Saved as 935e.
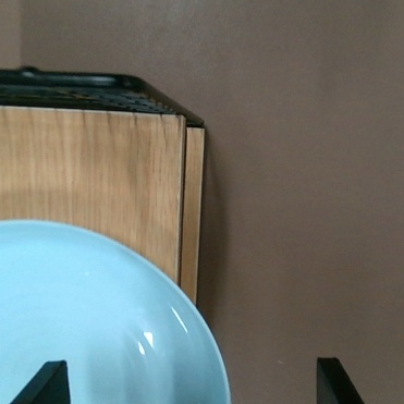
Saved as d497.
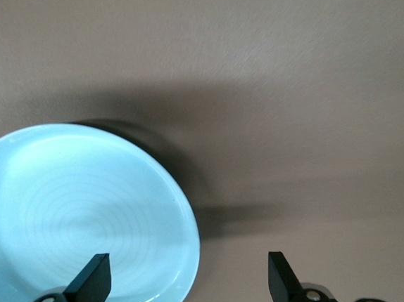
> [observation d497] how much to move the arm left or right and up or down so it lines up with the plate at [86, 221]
8.7 centimetres to the left and 0.2 centimetres up in the gripper frame.
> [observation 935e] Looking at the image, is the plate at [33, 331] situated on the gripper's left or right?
Left.
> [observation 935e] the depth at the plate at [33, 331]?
Roughly 20.5 centimetres from the viewpoint.
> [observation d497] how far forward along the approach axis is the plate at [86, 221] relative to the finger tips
Around 5.8 centimetres to go.
